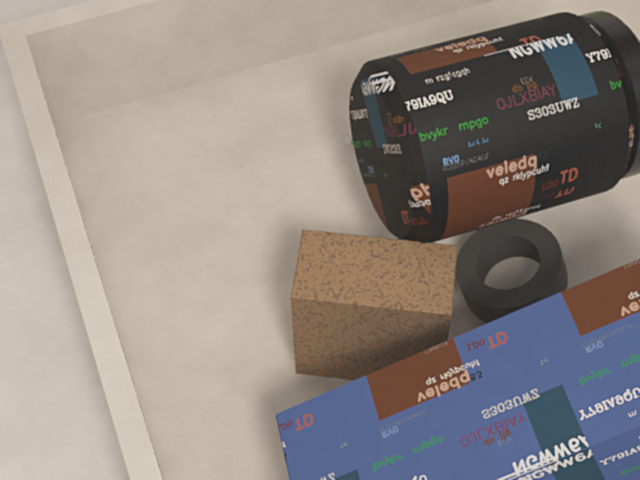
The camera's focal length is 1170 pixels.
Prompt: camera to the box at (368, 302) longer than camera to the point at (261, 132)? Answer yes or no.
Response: no

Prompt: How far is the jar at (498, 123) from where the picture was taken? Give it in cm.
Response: 50.5cm

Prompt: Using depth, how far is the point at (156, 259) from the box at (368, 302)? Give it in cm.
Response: 14.9cm

